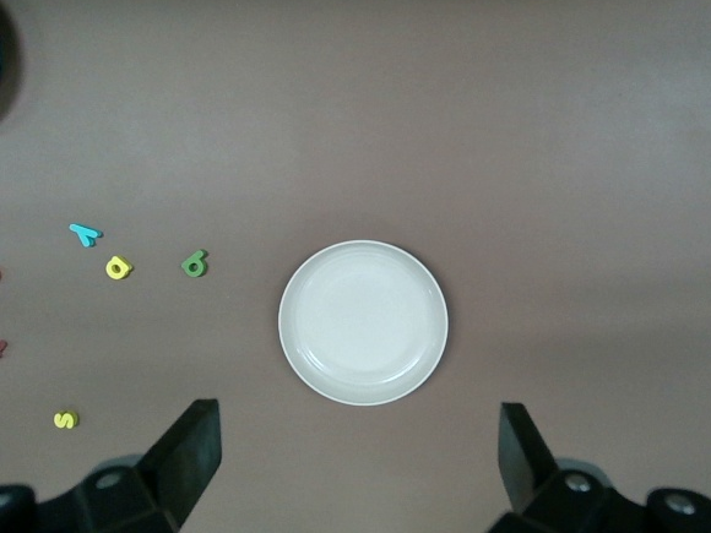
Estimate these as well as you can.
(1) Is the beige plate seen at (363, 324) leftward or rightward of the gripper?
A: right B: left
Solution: B
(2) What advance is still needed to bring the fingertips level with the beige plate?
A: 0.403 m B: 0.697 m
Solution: A
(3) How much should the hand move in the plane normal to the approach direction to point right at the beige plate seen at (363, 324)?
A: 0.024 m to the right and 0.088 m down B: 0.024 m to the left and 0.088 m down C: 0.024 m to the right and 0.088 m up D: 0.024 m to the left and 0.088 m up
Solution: B
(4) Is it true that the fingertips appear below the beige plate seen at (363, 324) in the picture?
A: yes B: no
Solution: A
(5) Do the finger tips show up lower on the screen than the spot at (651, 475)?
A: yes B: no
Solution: B
